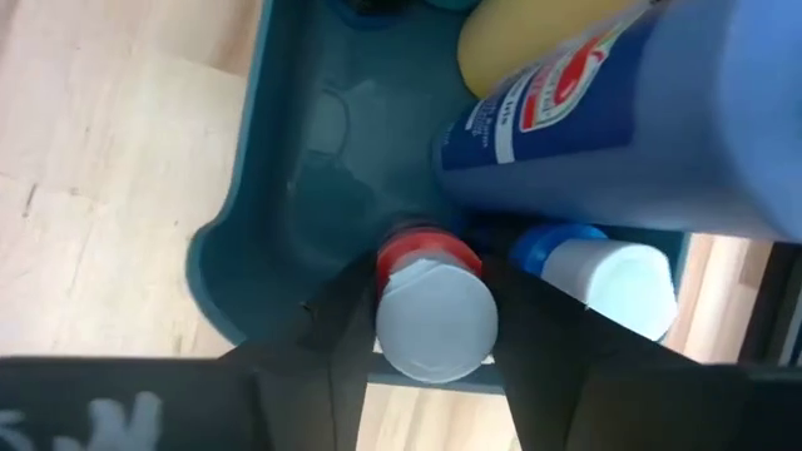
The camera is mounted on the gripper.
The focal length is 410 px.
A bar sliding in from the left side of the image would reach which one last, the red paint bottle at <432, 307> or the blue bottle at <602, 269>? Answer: The blue bottle.
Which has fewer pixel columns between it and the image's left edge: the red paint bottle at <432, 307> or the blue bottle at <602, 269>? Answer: The red paint bottle.
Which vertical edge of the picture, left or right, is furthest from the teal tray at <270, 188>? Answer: Right.
